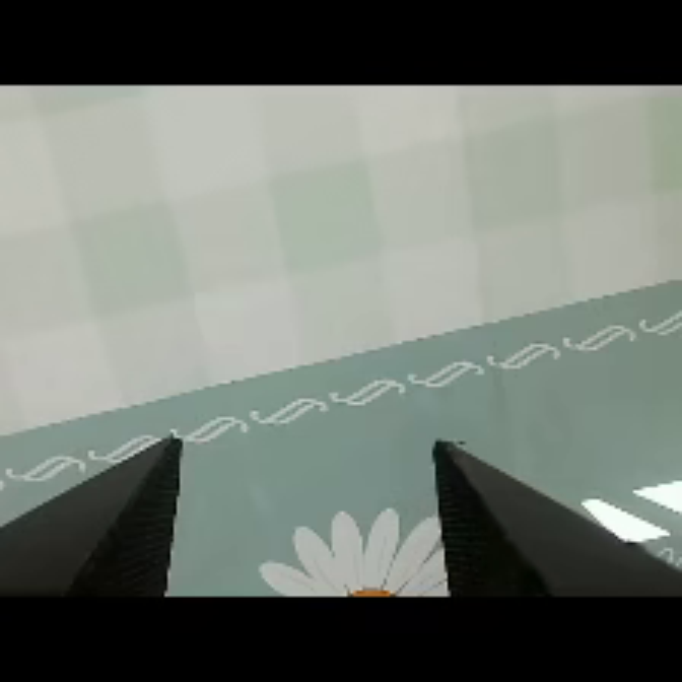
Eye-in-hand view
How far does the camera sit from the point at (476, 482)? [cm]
approximately 9.8 centimetres
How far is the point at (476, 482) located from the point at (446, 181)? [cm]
approximately 21.3 centimetres
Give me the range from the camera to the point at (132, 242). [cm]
approximately 28.3 centimetres
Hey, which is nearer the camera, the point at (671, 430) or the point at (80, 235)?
the point at (80, 235)
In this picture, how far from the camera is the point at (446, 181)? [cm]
approximately 29.1 centimetres
